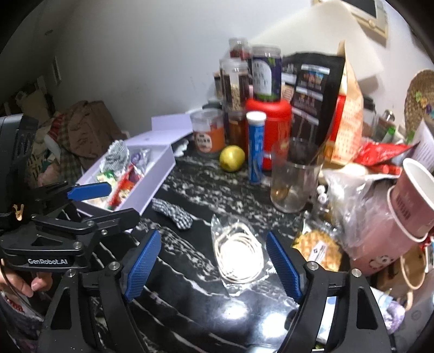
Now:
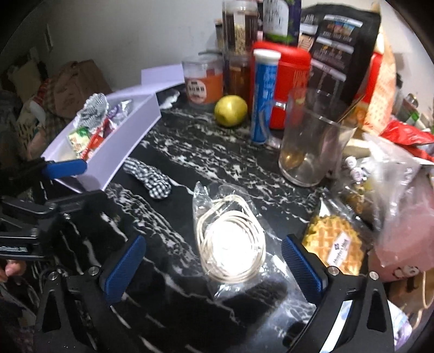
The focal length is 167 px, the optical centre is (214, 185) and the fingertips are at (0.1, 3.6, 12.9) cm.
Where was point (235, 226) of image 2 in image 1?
[240, 243]
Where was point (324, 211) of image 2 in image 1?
[306, 228]
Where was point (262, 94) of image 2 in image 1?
[254, 147]
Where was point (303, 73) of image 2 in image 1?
[285, 123]
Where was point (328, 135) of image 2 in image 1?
[306, 171]
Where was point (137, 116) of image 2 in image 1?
[158, 165]
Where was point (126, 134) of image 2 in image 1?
[150, 179]
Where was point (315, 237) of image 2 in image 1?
[298, 246]
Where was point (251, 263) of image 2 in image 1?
[253, 268]
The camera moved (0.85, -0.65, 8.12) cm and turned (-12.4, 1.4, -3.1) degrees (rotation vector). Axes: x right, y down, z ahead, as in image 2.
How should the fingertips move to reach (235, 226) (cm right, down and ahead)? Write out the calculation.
Match in image 1: (240, 243)
Lens distortion: too large to triangulate
Depth by eye ~ 16.2 cm
Right of the camera = (x - centre x) * depth / focal length = (235 - 214) * 16.2 / 167 = 2.0 cm
Down from the camera = (y - centre y) * depth / focal length = (226 - 185) * 16.2 / 167 = 4.0 cm
From the fingertips = (right, down, depth) - fingertips = (2.0, 4.0, 16.2) - (0.1, 3.6, 12.9) = (1.9, 0.4, 3.3) cm
If I closed now, would that point be between the fingertips? no
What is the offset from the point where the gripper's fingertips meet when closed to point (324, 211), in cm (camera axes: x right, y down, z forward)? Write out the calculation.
Match in image 1: (306, 228)
Lens distortion: too large to triangulate
Depth by eye ~ 16.6 cm
Right of the camera ~ 13.2 cm
Down from the camera ~ 3.1 cm
From the fingertips = (right, down, depth) - fingertips = (13.2, 3.1, 16.6) - (0.1, 3.6, 12.9) = (13.1, -0.5, 3.7) cm
If I closed now, would that point be between the fingertips? no
